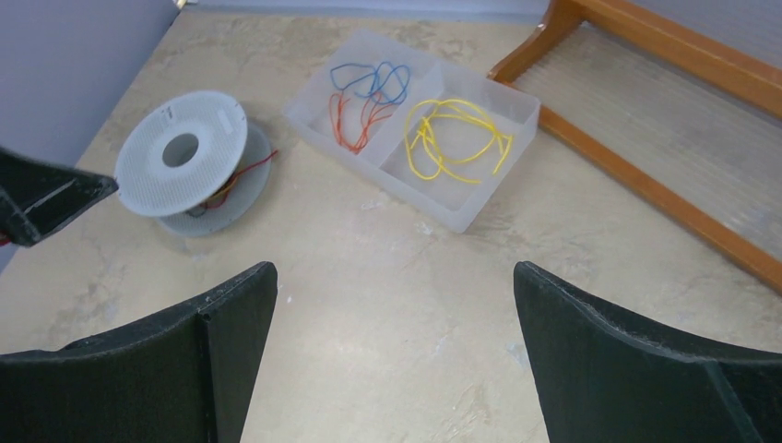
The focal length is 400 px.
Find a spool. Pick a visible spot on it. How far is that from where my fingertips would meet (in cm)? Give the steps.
Where the fingertips would meet: pixel (394, 269), depth: about 15.0 cm
Spool: pixel (191, 142), depth: about 55.7 cm
Ahead = object depth - fingertip depth = 55.7 - 15.0 = 40.7 cm
Right of the fingertips: about -28.9 cm
Down from the fingertips: about -13.5 cm
Total distance = sqrt(ahead^2 + right^2 + down^2) = sqrt(40.7^2 + (-28.9)^2 + (-13.5)^2) = 51.7 cm
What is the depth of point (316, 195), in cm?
53.2
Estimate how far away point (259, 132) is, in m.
0.598
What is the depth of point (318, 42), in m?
0.656
